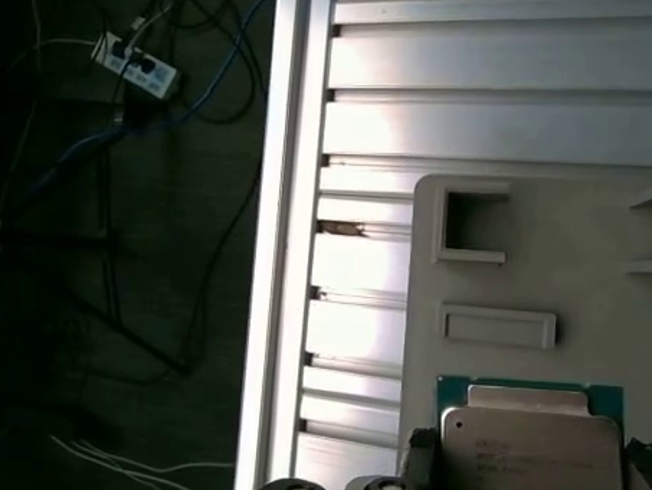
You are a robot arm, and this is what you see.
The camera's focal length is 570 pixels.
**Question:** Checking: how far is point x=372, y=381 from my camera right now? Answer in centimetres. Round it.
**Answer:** As far as I can tell, point x=372, y=381 is 32 centimeters from the camera.

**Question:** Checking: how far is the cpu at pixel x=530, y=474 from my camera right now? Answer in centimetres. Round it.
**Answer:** As far as I can tell, the cpu at pixel x=530, y=474 is 15 centimeters from the camera.

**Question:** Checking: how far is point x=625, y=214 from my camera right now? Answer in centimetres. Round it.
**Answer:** As far as I can tell, point x=625, y=214 is 29 centimeters from the camera.

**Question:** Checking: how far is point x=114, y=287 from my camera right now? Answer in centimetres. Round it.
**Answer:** As far as I can tell, point x=114, y=287 is 117 centimeters from the camera.

